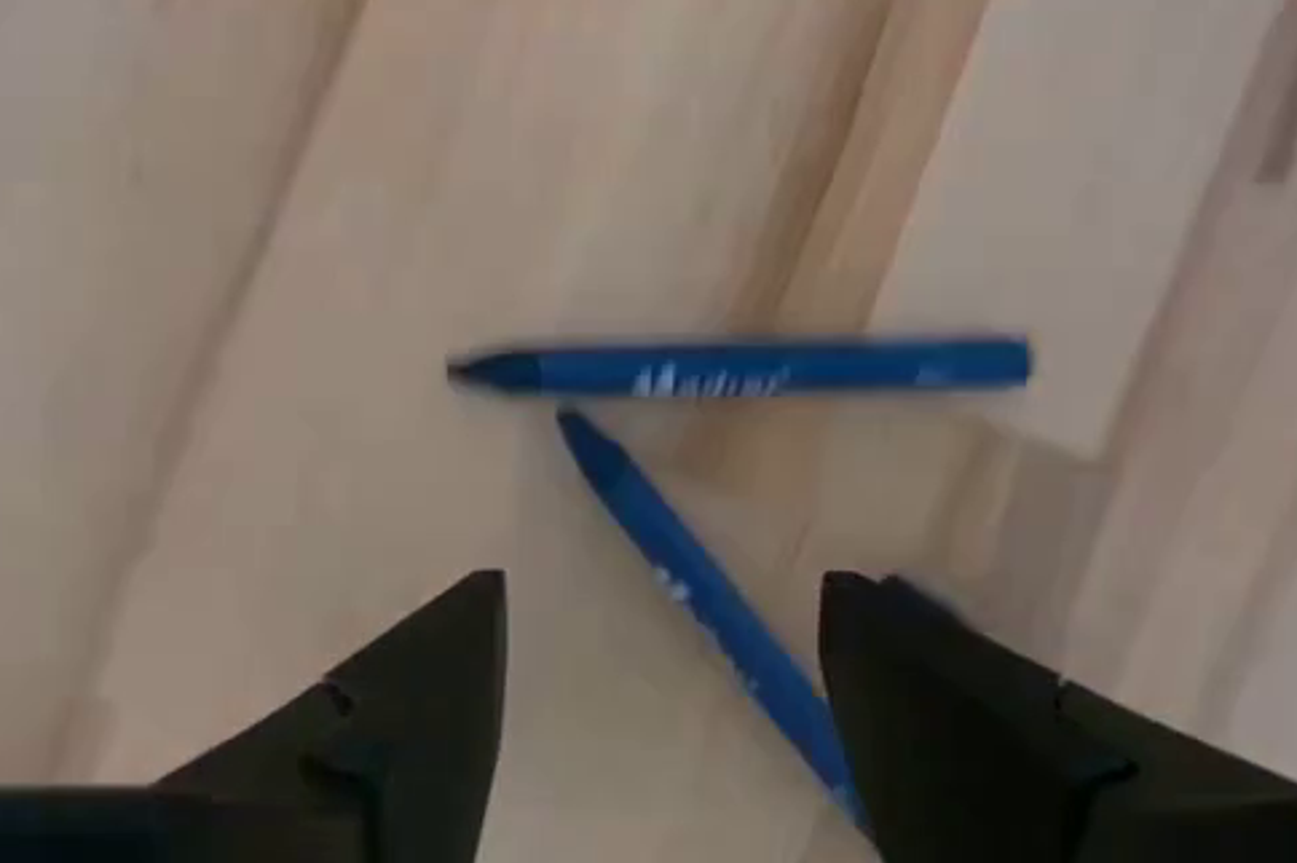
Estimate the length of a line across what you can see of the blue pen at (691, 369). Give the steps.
True span ≈ 8.9 cm
Edge pixels: (457, 378), (1030, 358)
Span in pixels = √((1030 − 457)² + (378 − 358)²) = 573 px
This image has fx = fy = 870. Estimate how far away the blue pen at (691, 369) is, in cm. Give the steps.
Distance = focal length × true span / span in pixels = 870 × 8.9 / 573 = 13.5 cm
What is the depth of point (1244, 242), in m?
0.137
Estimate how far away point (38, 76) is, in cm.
14.0
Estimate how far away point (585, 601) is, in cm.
13.7
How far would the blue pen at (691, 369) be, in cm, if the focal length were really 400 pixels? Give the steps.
Distance = focal length × true span / span in pixels = 400 × 8.9 / 573 = 6.2 cm
